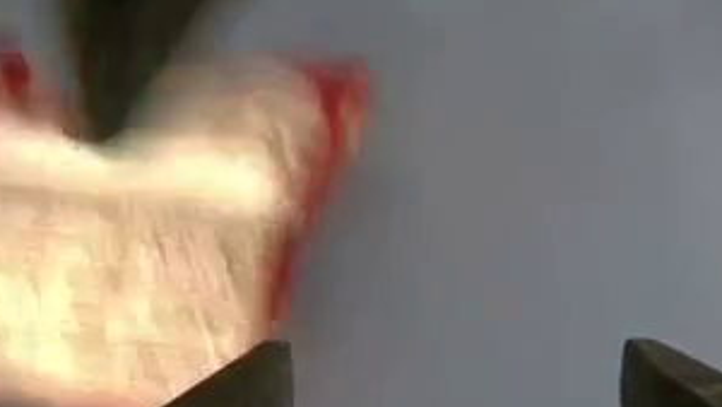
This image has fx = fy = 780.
Which of the point at [294, 61] and the point at [456, 398] is the camera farther from?
Answer:
The point at [294, 61]
The point at [46, 280] is how far from the camera, in millimeters? Roughly is fine.
Answer:
192 mm
depth from camera for the point at [446, 379]
Measure in millimeters. Roughly is fine.
Answer:
186 mm
Would you say the point at [297, 164] or the point at [569, 25] is farther from the camera?
Answer:
The point at [569, 25]
What distance separates the point at [699, 121] from the camera, in millimeters? Roughly is fine.
Answer:
210 mm
Work out how far the point at [699, 121] is from the point at [294, 61]. Measure in millimeters. Roughly is fine.
Answer:
127 mm
